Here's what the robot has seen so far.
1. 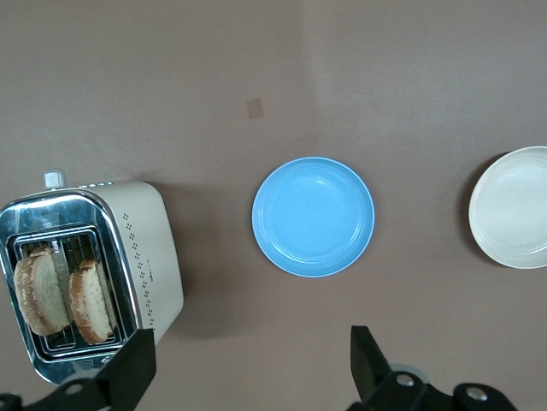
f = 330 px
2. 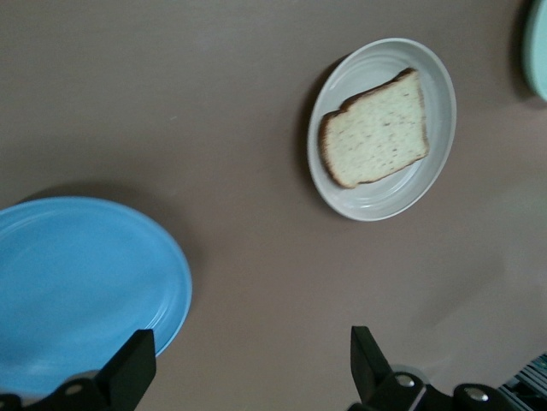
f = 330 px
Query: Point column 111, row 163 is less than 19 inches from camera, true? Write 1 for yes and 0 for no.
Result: 1
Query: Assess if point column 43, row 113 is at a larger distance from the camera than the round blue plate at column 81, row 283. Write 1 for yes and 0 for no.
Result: 0
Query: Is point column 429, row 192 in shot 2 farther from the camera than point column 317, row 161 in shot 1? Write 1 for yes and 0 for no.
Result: 0
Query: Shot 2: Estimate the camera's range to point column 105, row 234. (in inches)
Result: 11.7 inches.
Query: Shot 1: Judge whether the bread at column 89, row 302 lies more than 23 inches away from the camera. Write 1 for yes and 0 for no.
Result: 0
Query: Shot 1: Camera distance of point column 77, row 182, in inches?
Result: 22.5 inches.
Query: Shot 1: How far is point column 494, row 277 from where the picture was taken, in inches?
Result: 22.4 inches.
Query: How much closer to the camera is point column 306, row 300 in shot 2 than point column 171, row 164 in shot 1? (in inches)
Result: 5.1 inches.
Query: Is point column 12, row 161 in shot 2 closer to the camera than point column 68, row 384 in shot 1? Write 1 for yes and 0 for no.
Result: 0
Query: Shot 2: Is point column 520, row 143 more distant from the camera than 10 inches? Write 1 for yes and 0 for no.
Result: 1
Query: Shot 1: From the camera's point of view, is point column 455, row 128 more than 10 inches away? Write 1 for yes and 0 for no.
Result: 1
